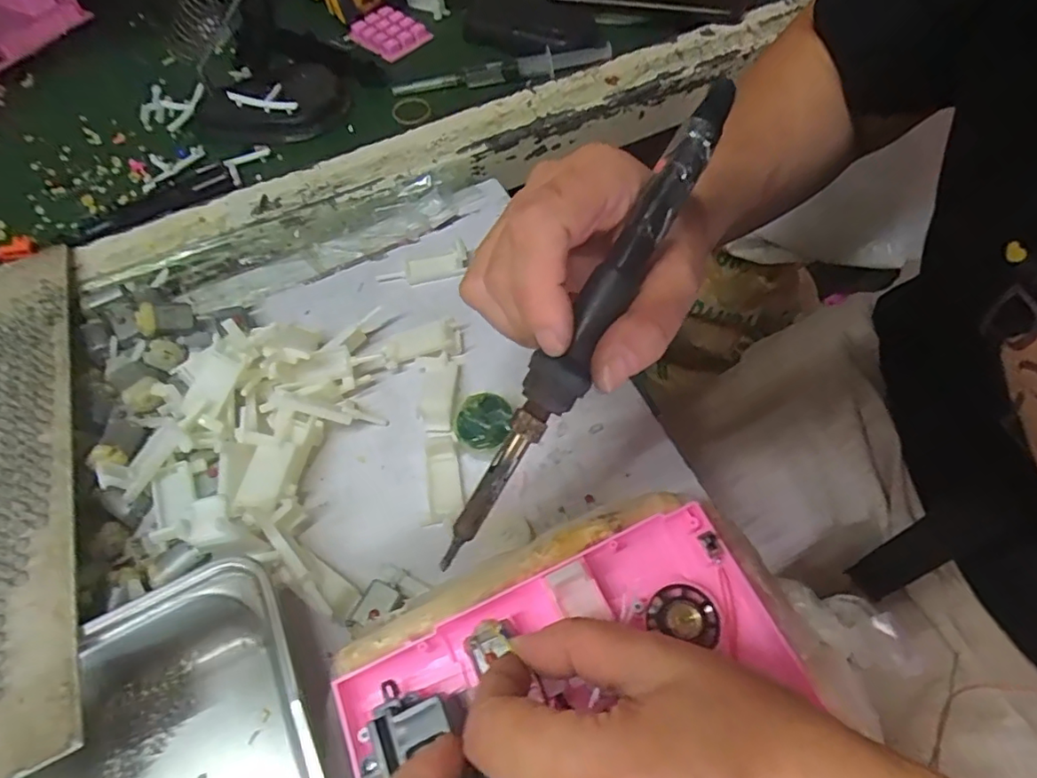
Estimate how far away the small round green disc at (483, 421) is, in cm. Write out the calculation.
Edge pixels: (454, 421), (511, 421)
True size ≈ 3.0 cm
Size in pixels = 511 - 454 = 57 px
Focal length ≈ 580 px
Distance from the camera = focal length × true size / size in pixels = 580 × 3.0 / 57 = 30.5 cm
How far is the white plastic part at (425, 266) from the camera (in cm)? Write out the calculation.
Edge pixels: (378, 282), (465, 246)
True size ≈ 6.0 cm
Size in pixels = √((465 - 378)² + (282 - 246)²) = 94 px
Distance from the camera = focal length × true size / size in pixels = 580 × 6.0 / 94 = 37.0 cm
